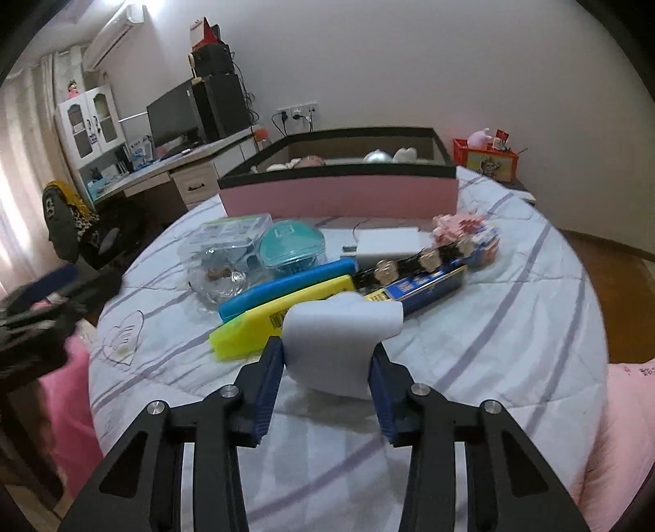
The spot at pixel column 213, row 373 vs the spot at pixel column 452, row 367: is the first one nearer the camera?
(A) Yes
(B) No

B

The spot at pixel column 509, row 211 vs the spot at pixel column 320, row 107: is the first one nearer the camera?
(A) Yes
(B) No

A

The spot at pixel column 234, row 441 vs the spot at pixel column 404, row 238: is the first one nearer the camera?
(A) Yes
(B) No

A

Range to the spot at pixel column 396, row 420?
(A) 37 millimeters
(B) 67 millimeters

B

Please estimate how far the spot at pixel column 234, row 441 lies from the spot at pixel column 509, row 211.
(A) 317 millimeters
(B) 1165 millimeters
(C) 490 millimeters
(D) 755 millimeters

A

